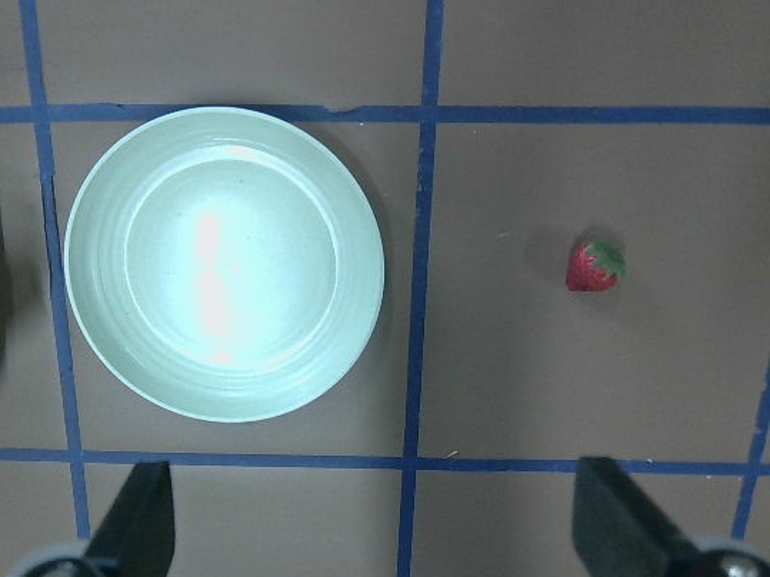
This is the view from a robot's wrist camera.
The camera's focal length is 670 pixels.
Left or right: in which direction does the pale mint plate at <225, 247> need to move to be horizontally centred, with the camera kept still? Right
Direction check: does moving the pale mint plate at <225, 247> to the strawberry at <596, 263> mean going left or right in the image? Right
Which vertical image direction should the gripper follow to line up with the strawberry at <596, 263>? Up
Will moving the gripper forward by 53 cm overshoot the strawberry at <596, 263> at the fingertips? (Y/N) Y
